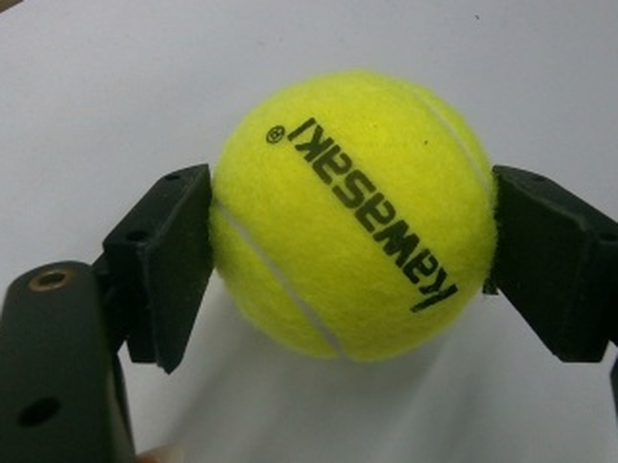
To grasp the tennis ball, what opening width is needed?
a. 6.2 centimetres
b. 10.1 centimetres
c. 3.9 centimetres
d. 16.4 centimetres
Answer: a.
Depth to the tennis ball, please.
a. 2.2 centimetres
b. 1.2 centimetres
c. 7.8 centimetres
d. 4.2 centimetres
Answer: c.
